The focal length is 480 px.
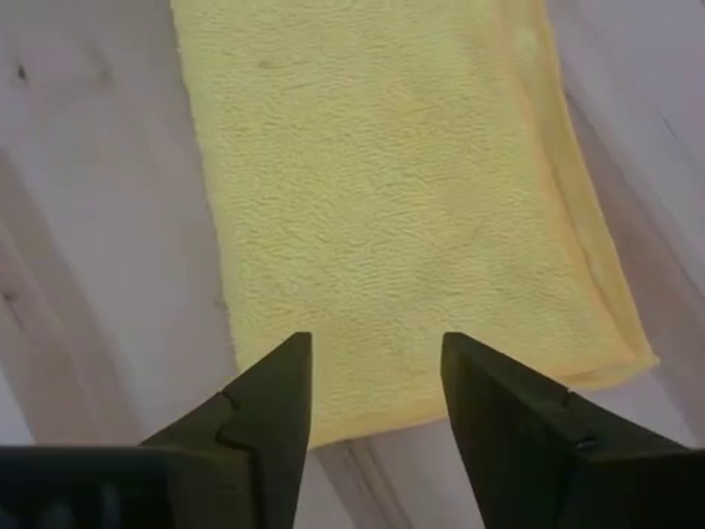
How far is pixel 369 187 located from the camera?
0.637 ft

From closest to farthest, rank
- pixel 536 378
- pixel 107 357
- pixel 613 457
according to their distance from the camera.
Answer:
pixel 613 457, pixel 536 378, pixel 107 357

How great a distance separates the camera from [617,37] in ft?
0.698

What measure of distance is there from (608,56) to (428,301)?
13.5cm

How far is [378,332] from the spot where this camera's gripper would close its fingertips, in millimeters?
76

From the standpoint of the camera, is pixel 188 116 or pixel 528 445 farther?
pixel 188 116

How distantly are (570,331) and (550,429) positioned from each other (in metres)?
0.142

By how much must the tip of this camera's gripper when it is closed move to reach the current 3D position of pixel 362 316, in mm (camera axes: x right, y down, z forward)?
(-3, 1, 76)

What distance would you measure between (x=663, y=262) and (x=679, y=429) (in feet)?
0.216

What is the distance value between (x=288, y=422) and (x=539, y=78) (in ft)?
0.628

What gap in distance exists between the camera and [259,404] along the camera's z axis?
0.227 feet

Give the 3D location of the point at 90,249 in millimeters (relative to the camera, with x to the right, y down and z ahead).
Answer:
(-104, -6, 184)

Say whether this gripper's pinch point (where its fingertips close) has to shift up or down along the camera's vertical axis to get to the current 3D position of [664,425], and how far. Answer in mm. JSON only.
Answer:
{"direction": "down", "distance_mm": 43}

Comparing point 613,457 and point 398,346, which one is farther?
point 398,346

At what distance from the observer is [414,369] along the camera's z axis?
185 mm

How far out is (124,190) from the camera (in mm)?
188

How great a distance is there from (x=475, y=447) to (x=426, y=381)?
0.321 feet

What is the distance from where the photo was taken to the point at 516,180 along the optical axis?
20.0cm

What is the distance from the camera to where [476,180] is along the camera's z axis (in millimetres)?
199

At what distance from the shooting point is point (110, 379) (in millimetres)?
177

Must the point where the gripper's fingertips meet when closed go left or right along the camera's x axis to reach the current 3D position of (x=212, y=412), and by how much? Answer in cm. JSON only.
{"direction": "left", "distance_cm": 2.6}

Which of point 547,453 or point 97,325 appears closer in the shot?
point 547,453

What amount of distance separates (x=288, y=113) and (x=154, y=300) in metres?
0.093

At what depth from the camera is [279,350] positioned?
93mm

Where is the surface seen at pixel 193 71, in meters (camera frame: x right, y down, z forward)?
(-0.067, -0.081, 0.197)

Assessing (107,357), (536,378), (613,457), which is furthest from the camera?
(107,357)

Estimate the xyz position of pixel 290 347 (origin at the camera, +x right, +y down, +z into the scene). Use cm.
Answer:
(-1.3, 1.7, 9.5)
